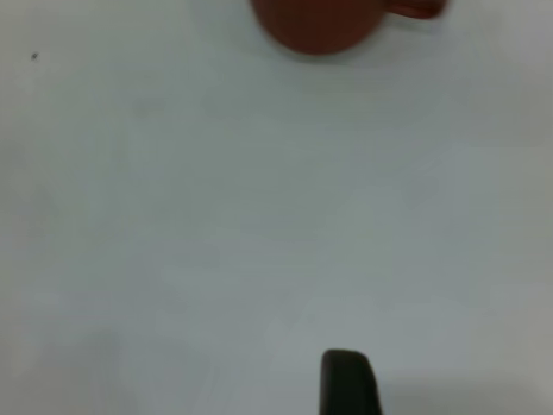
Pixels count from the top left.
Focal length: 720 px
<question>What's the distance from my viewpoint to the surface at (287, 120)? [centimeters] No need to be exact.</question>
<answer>Close to 47 cm.</answer>
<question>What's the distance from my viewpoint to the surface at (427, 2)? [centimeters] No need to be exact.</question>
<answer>Close to 46 cm.</answer>
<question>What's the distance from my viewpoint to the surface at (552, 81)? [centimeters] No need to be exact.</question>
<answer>Close to 46 cm.</answer>
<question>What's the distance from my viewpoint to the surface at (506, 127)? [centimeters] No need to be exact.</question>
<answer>Close to 46 cm.</answer>
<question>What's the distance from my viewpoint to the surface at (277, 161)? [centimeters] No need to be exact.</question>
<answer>Close to 46 cm.</answer>
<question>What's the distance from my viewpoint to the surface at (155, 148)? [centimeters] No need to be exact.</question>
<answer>Close to 47 cm.</answer>
